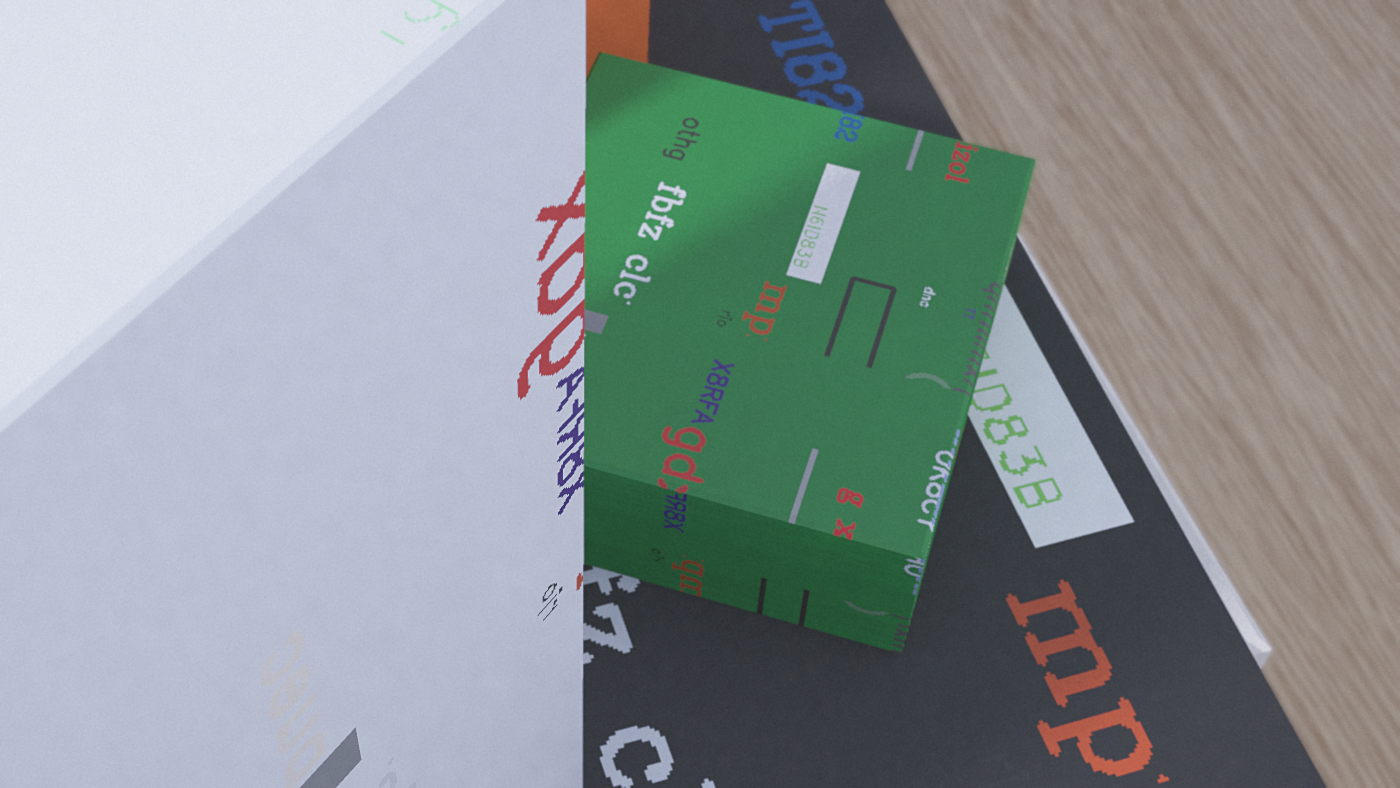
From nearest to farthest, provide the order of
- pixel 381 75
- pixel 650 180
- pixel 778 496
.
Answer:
1. pixel 381 75
2. pixel 778 496
3. pixel 650 180

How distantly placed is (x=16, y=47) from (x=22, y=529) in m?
0.039

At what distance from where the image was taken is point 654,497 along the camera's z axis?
0.303 m

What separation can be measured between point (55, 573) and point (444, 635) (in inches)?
2.94

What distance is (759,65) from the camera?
1.298 feet

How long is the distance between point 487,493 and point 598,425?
0.093 metres

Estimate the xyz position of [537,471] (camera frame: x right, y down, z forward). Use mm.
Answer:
(-18, 8, 222)

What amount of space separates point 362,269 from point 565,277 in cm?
3.8

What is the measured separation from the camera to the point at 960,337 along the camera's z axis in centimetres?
32.0

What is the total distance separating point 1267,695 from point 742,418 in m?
0.092

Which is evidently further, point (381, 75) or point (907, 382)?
point (907, 382)

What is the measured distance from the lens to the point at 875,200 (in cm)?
33.7

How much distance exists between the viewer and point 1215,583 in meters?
0.328

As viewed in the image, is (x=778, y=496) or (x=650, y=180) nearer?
(x=778, y=496)

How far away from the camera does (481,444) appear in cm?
20.5

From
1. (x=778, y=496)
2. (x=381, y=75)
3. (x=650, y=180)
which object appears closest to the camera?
(x=381, y=75)

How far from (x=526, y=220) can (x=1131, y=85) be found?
1.478 metres

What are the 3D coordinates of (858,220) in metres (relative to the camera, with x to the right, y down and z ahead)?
(0.026, -0.028, 0.334)

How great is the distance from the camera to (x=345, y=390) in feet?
0.576

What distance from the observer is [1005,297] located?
1.190 feet

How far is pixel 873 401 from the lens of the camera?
311 mm

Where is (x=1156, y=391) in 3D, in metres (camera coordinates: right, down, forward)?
(0.317, -0.002, 1.420)

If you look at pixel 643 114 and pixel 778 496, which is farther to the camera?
pixel 643 114
